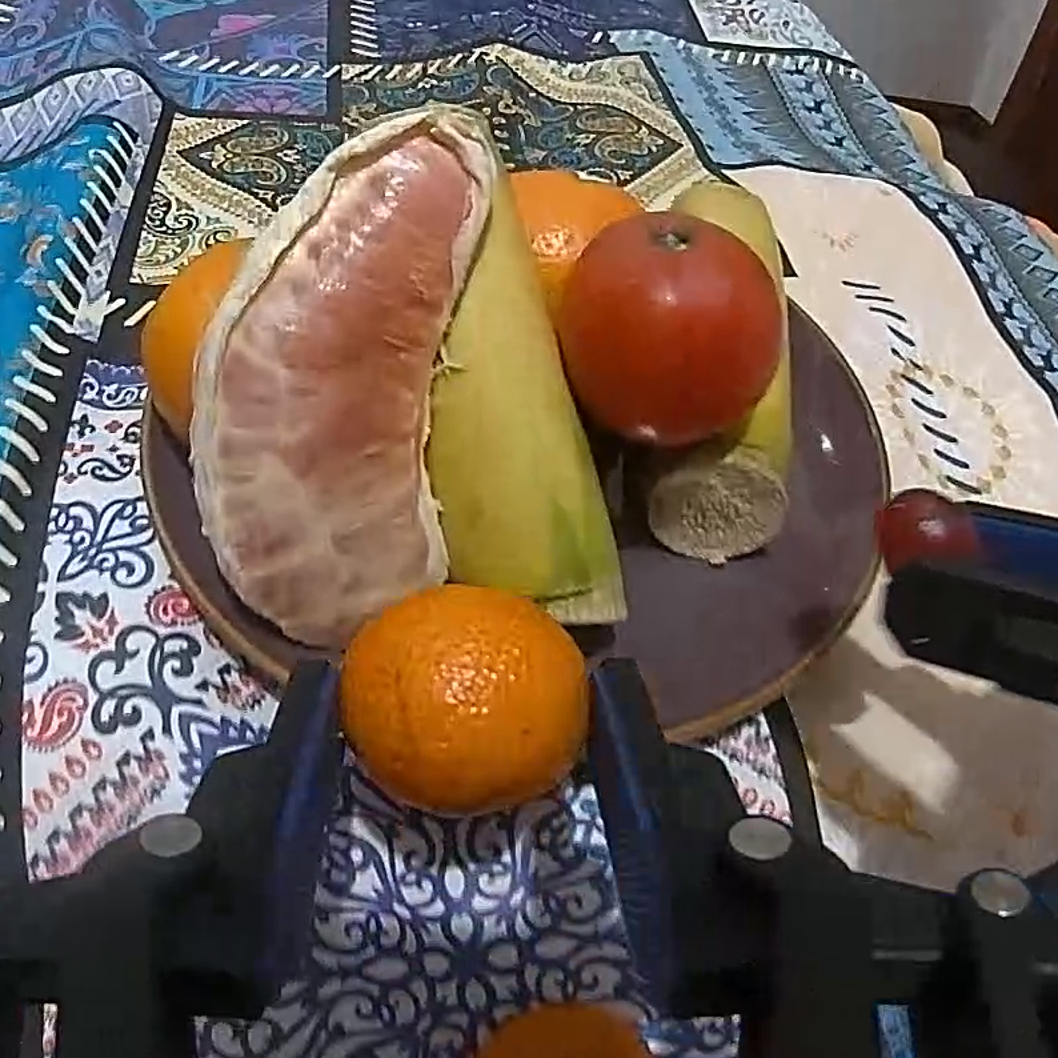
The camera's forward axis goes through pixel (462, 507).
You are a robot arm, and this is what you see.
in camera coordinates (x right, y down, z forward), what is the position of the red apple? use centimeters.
3.8, -2.7, 14.9
